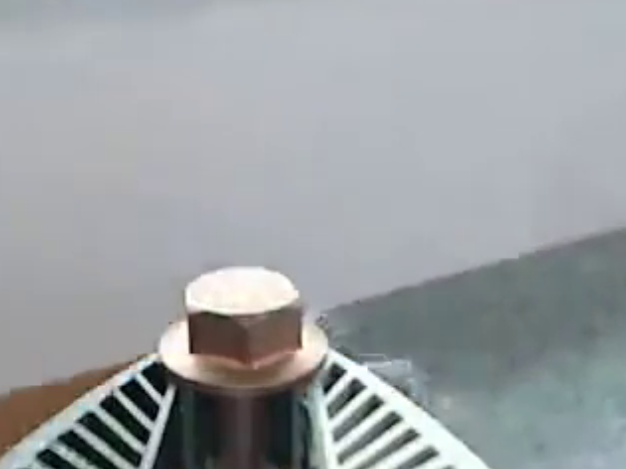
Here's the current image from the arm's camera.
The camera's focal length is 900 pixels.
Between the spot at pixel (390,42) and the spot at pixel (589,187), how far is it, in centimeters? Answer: ~20.3 centimeters
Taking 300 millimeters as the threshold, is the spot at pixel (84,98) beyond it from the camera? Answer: Yes
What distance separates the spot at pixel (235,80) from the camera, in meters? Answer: ~0.469 meters
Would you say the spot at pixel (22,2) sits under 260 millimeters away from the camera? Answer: No
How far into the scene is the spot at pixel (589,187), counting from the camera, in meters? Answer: ~0.623 meters
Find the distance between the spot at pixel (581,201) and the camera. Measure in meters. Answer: ~0.626 meters
